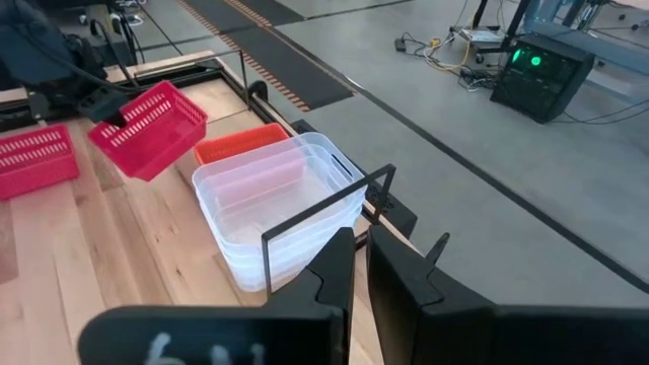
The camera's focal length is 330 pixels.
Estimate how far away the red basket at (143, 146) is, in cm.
51.3
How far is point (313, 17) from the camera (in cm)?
374.1
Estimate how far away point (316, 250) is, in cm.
45.1
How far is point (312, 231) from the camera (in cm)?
41.8
